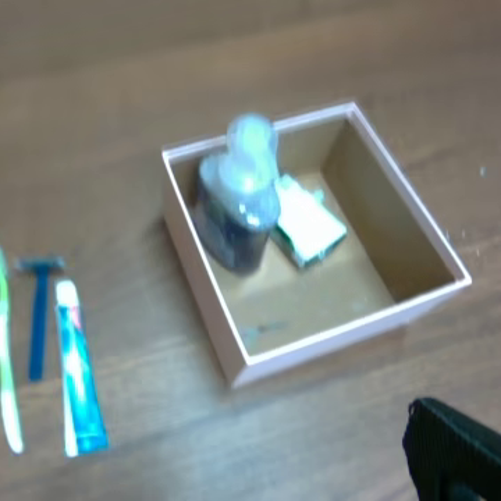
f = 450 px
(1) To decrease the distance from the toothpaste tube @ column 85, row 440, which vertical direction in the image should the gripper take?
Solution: down
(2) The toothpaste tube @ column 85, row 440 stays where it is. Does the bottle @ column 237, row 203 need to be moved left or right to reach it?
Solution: left
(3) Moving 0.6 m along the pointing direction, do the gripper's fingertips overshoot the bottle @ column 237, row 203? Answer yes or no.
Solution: yes
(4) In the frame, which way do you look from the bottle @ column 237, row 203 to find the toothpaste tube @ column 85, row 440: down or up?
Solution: down
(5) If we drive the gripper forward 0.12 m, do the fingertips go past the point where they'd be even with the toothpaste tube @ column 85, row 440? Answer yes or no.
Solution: no
